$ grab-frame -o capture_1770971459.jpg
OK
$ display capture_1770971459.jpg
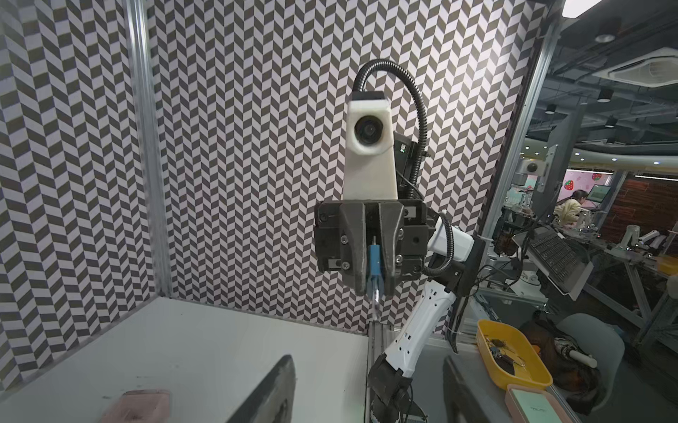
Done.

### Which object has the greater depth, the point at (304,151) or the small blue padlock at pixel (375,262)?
point at (304,151)

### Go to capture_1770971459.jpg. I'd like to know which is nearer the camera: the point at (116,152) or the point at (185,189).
point at (116,152)

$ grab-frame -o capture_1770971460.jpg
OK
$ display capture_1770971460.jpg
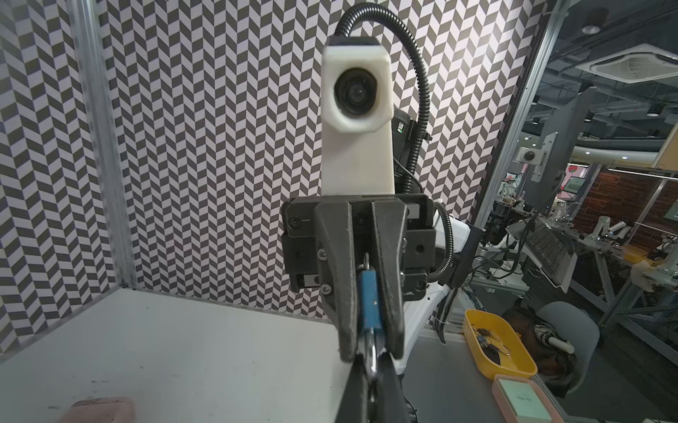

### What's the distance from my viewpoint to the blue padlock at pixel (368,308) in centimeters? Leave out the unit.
9.3

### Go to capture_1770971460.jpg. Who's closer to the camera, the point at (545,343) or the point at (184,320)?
point at (184,320)

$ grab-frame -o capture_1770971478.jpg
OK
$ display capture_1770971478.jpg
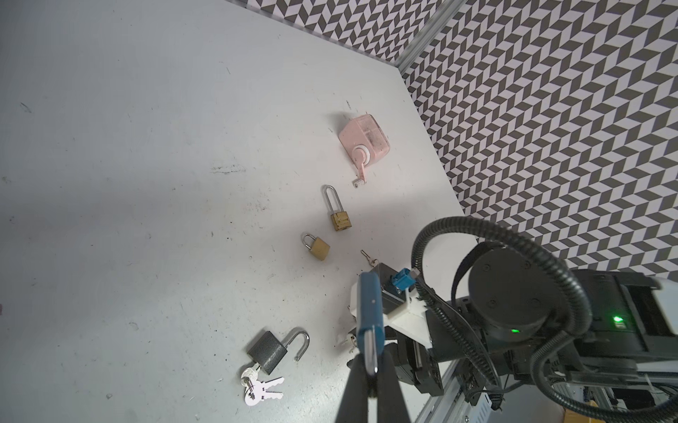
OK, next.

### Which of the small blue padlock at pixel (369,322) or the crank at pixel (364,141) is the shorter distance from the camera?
small blue padlock

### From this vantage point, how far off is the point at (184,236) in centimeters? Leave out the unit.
24.8

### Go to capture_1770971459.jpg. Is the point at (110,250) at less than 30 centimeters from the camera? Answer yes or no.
no

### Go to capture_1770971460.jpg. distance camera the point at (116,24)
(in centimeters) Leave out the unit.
52.7

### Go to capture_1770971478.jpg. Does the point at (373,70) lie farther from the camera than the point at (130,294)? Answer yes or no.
yes

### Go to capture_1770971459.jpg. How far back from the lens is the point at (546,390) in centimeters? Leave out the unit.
64.7

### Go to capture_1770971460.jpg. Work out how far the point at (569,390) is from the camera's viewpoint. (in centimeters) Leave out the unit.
88.2

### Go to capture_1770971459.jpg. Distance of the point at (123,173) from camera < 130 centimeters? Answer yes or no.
yes

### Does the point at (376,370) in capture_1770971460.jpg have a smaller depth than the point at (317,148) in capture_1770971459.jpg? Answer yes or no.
yes

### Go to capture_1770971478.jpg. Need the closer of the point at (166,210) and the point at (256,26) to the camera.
point at (166,210)

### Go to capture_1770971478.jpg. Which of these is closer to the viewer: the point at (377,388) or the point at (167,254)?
point at (377,388)

